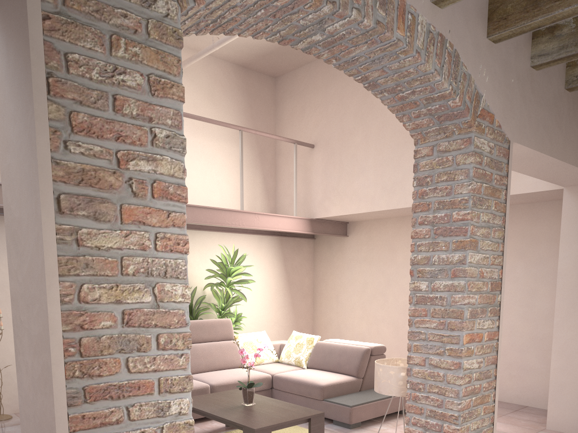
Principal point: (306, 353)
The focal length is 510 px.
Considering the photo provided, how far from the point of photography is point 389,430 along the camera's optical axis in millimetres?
4827

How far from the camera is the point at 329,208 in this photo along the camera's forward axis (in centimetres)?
679

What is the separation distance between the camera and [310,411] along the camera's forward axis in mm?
4145

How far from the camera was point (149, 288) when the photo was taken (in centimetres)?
161

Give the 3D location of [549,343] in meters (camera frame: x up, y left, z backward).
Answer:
(0.11, -2.63, -5.53)

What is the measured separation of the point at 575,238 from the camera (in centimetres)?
454

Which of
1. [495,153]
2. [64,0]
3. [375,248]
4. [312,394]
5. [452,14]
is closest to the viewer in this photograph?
[64,0]

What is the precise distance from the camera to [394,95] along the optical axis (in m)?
2.75

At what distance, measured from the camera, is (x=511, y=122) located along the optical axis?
3038mm

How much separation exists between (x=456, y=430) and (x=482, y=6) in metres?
2.32

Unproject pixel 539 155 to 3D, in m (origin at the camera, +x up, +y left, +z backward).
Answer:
(1.32, -1.56, -3.42)

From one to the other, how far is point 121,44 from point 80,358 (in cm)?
91

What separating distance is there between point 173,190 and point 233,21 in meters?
0.86

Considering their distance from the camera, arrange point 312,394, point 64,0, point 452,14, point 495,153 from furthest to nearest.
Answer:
point 312,394 → point 495,153 → point 452,14 → point 64,0

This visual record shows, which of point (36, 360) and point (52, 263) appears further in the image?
point (36, 360)

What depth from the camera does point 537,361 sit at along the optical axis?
5.65 m

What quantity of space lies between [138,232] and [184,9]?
28.1 inches

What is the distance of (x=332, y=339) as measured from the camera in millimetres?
6060

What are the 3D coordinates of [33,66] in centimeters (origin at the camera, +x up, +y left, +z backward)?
(74, 71, -132)

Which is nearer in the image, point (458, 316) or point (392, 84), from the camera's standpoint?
point (392, 84)

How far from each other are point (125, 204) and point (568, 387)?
4401mm

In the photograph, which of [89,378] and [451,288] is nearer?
[89,378]

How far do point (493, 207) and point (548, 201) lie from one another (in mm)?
2894
